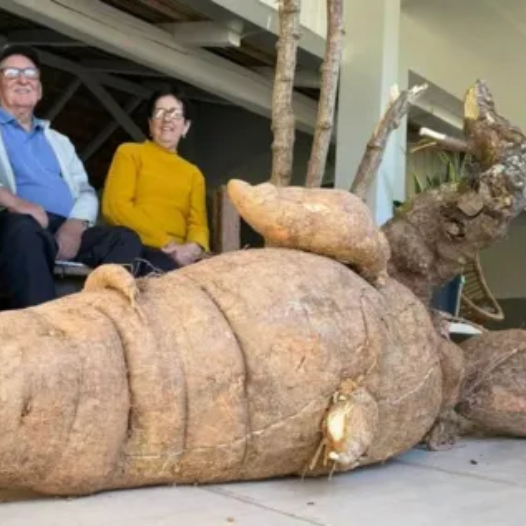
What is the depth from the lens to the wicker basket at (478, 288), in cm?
439.1
